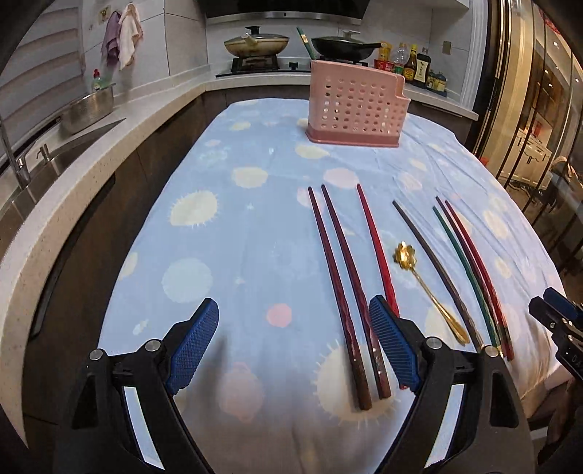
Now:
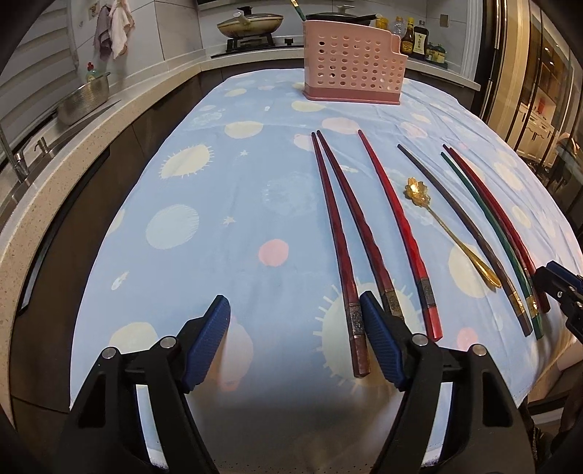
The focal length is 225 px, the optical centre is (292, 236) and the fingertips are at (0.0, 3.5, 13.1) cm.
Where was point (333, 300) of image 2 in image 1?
[327, 356]
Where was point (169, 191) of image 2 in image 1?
[180, 242]
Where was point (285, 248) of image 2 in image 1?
[289, 312]
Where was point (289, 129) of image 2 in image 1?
[293, 181]
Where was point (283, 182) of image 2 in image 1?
[288, 244]
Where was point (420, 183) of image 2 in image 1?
[409, 247]
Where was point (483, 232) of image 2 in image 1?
[461, 290]
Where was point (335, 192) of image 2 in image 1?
[334, 253]
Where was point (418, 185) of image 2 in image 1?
[407, 249]
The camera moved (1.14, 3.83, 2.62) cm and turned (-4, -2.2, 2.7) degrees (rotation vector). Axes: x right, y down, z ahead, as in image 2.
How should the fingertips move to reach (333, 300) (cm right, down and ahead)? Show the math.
Same point in image 1: (327, 356)
Lens distortion: too large to triangulate
Depth by eye ≈ 12.1 cm
Right of the camera ≈ 2.3 cm
Down from the camera ≈ 3.6 cm
Offset = (right, down, depth) - fingertips = (2.3, 3.6, 12.1) - (0.0, 3.5, 13.1) = (2.3, 0.1, -1.0) cm
Between the fingers? maybe
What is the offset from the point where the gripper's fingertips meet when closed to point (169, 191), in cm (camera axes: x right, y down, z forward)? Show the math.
Same point in image 1: (180, 242)
Lens distortion: too large to triangulate
Depth by eye ≈ 18.8 cm
Right of the camera ≈ -11.6 cm
Down from the camera ≈ -4.3 cm
Offset = (right, down, depth) - fingertips = (-11.6, -4.3, 18.8) - (0.0, 3.5, 13.1) = (-11.6, -7.8, 5.7) cm
Between the fingers? no
